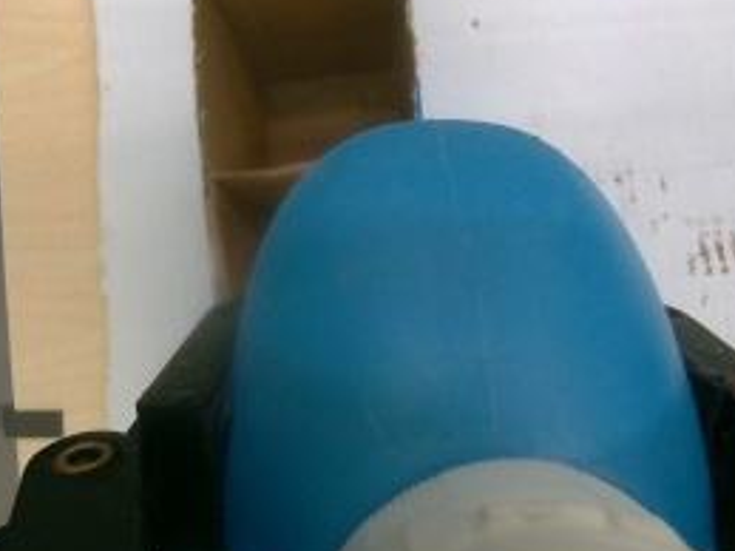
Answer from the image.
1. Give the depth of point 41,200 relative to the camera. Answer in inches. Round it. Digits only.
19
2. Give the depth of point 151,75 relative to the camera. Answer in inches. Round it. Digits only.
18
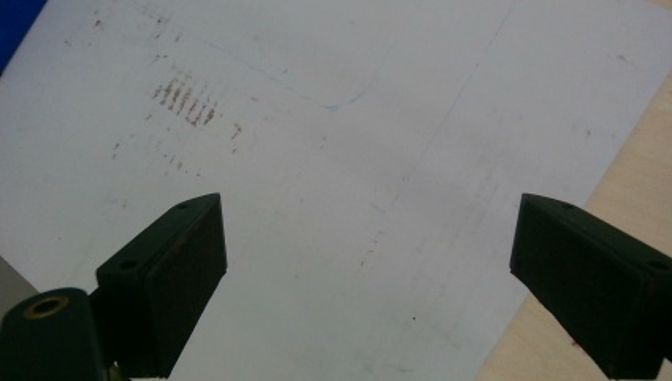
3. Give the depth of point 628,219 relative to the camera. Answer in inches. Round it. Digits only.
10
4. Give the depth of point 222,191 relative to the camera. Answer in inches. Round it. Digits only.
12
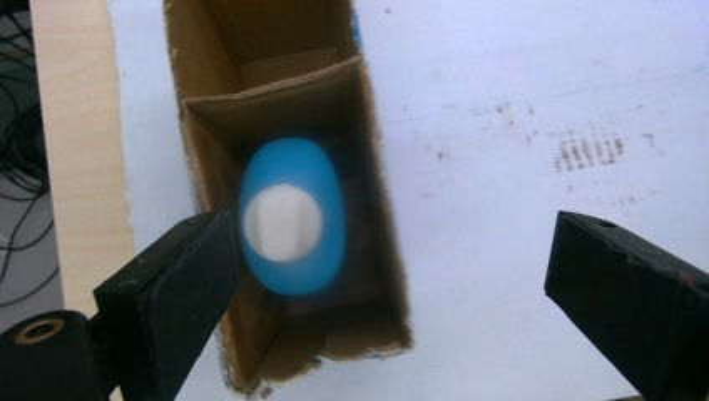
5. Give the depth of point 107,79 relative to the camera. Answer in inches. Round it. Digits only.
15
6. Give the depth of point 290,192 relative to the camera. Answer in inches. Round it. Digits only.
6
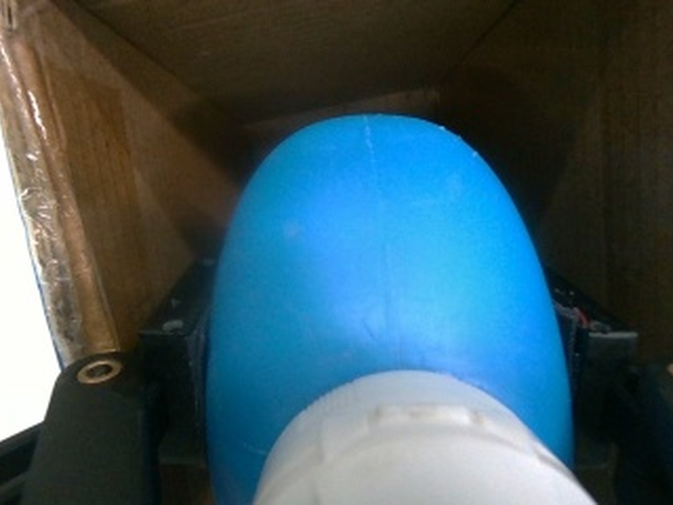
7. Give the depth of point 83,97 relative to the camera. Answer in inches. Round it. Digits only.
3
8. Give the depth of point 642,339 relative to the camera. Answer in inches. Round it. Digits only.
3
